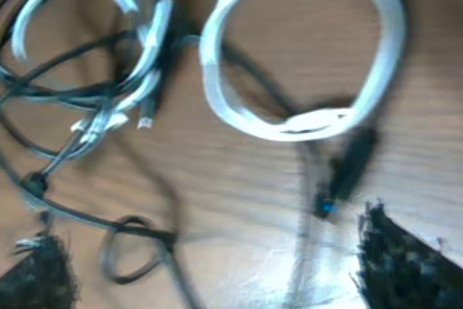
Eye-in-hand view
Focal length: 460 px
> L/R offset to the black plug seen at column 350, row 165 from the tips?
right by 6.7cm
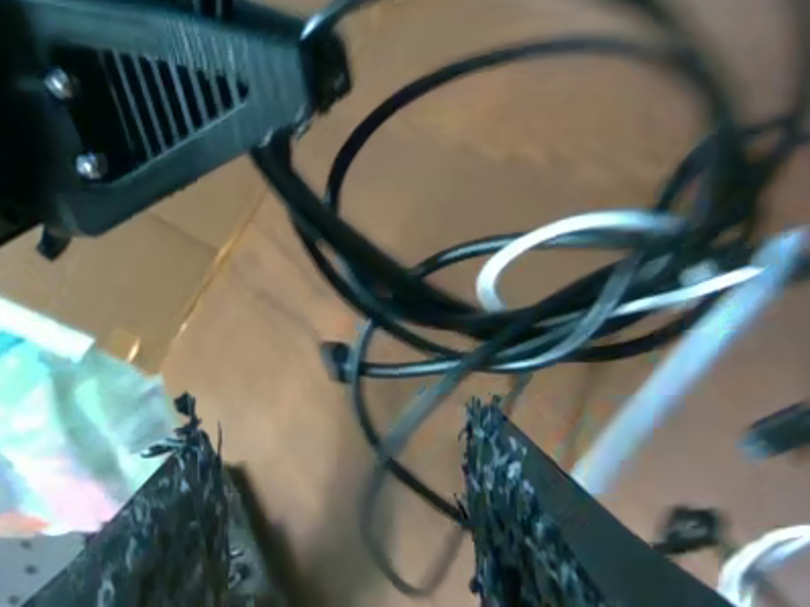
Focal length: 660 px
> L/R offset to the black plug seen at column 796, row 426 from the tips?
right by 21.4cm
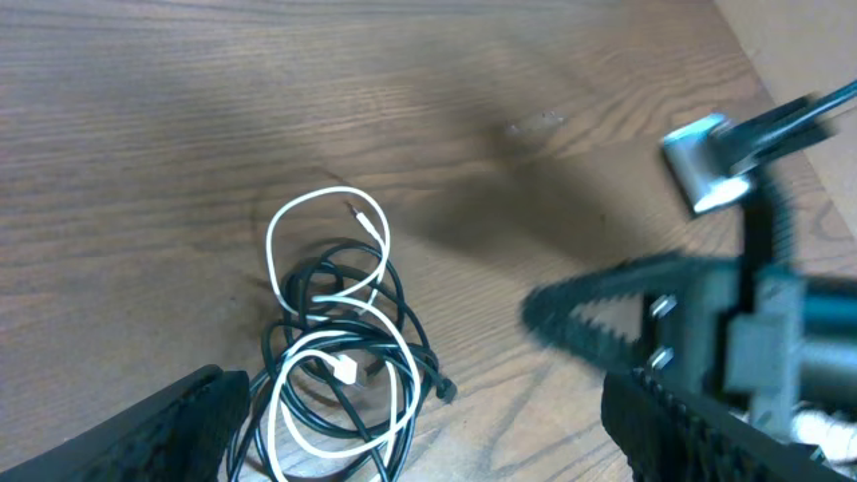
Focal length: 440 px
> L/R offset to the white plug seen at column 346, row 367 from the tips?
left by 6.1cm
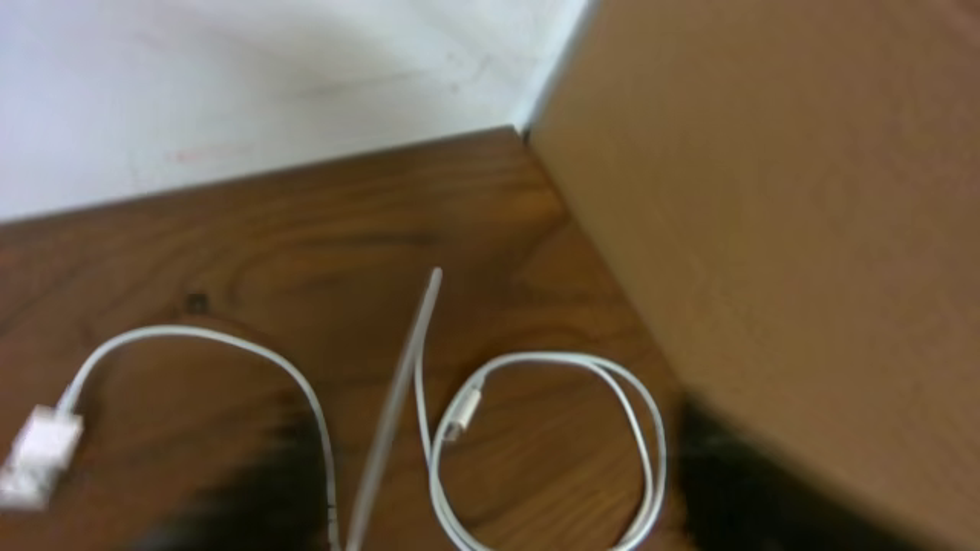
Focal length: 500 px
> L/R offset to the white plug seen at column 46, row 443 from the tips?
left by 15.1cm
